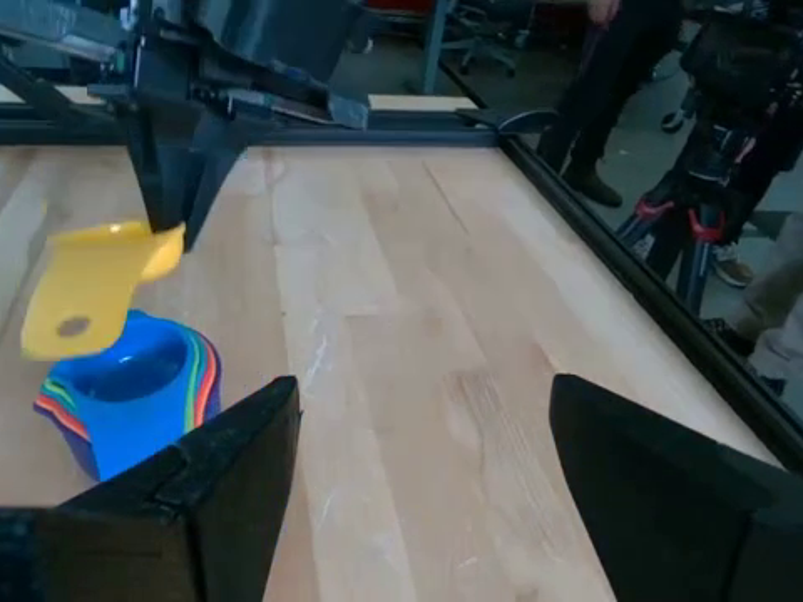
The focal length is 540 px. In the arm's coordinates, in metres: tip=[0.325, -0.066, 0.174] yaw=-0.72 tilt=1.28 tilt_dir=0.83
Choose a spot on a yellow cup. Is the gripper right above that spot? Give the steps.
Yellow cup: at (84, 286)
Where the gripper would land: below the picture
Gap right in the picture ≈ -0.125 m
Gap up in the picture ≈ 0.106 m
Picture right, in the arm's axes = (cos(yaw), sin(yaw)) = (cos(-0.72), sin(-0.72)) = (0.752, -0.659)
Picture up, in the arm's axes = (-sin(yaw), cos(yaw)) = (0.659, 0.752)
Move = gap right · picture right + gap up · picture up = -0.125 · (0.752, -0.659) + 0.106 · (0.659, 0.752) = (-0.024, 0.162) m
Goal = tip + move = (0.325, -0.066) + (-0.024, 0.162) = (0.301, 0.096) m
Distance to move = √((-0.024)² + 0.162²) = 0.164 m
Lined up (within 0.02 m)? 0.164 ≥ 0.02, so no
